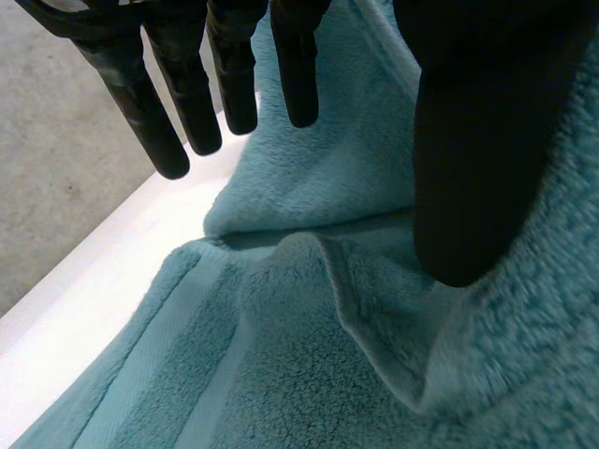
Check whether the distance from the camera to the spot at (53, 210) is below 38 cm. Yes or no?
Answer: No
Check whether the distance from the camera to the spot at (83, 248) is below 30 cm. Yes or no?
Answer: No
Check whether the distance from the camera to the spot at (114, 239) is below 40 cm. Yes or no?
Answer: No
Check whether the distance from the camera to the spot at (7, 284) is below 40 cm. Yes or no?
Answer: No
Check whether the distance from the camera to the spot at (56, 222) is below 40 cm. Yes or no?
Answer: No
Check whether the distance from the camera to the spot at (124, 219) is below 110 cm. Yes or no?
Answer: Yes
